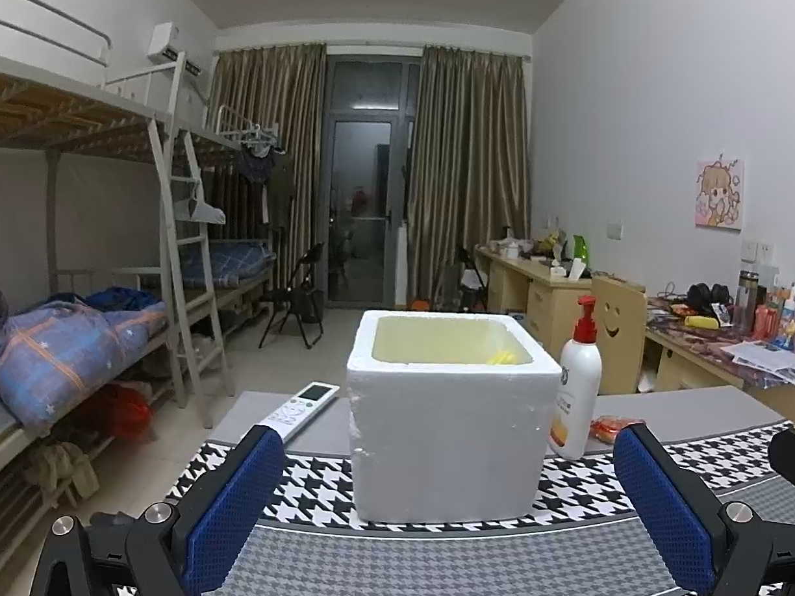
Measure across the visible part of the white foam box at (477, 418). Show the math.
Physical span ≈ 16.4 cm
Edge pixels: (351, 415), (549, 421)
Span in the image = sqrt((549 - 351)^2 + (421 - 415)^2) = 198 px
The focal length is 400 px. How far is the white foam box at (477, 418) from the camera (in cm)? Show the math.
Distance from the camera = focal length * physical span / span in the image = 400 * 16.4 / 198 = 33.1 cm
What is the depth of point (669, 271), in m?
1.79
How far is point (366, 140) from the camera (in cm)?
375.6
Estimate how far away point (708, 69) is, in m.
1.32
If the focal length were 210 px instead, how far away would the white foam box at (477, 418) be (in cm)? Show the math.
Distance from the camera = focal length * physical span / span in the image = 210 * 16.4 / 198 = 17.4 cm
